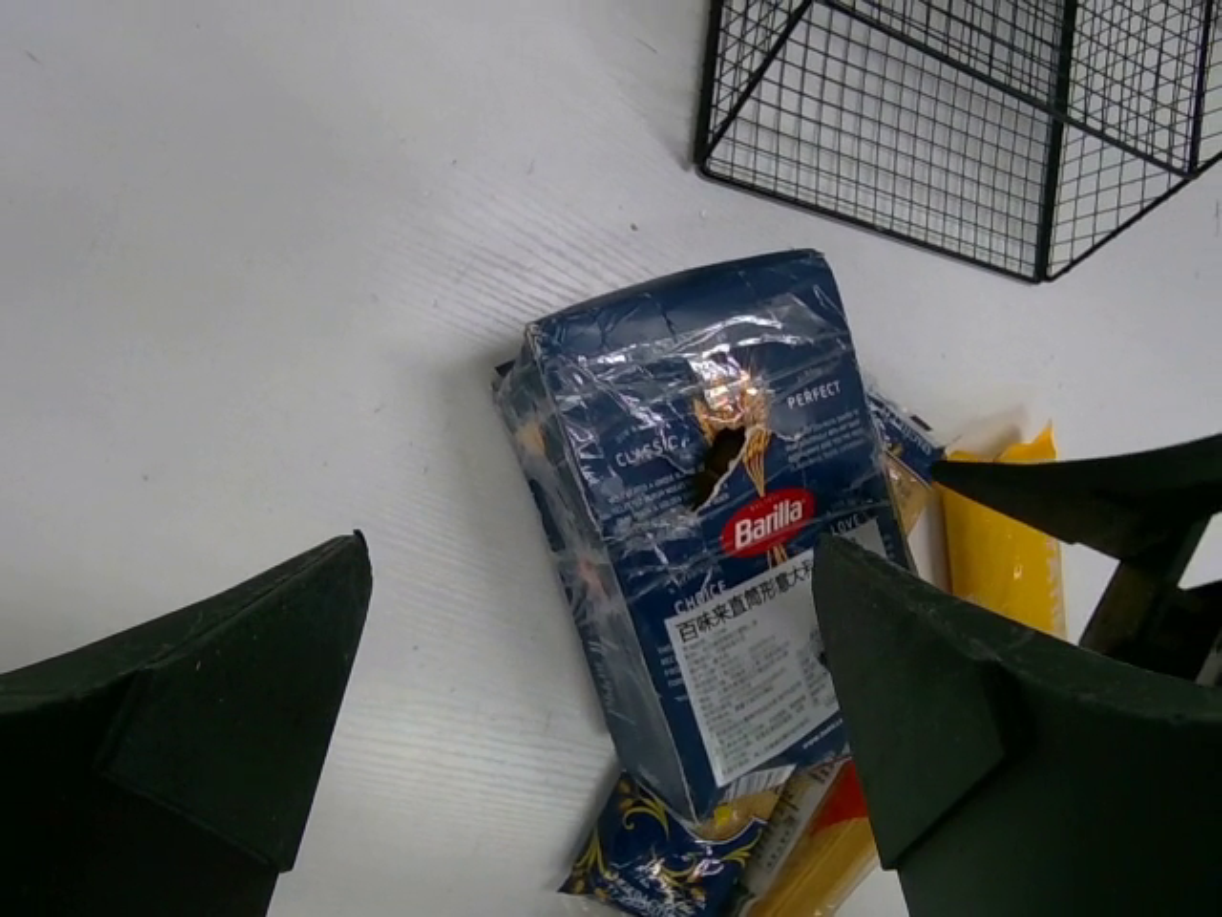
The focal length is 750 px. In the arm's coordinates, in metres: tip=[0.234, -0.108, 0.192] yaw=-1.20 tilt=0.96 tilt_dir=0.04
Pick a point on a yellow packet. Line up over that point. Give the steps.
Yellow packet: pixel (1003, 562)
Spot straight below the gripper: (425, 509)
Error right in the image ≈ 0.311 m
Error up in the image ≈ -0.038 m
Image right, in the arm's axes = (cos(yaw), sin(yaw)) = (cos(-1.20), sin(-1.20)) = (0.362, -0.932)
Image up, in the arm's axes = (-sin(yaw), cos(yaw)) = (0.932, 0.362)
Move = error right * image right + error up * image up = 0.311 * (0.362, -0.932) + (-0.038) * (0.932, 0.362) = (0.077, -0.304) m
Target = tip + move = (0.234, -0.108) + (0.077, -0.304) = (0.311, -0.412) m
Distance to move = sqrt(0.077^2 + (-0.304)^2) = 0.314 m
Lined up before the move (within 0.02 m)? 0.314 >= 0.02, so no
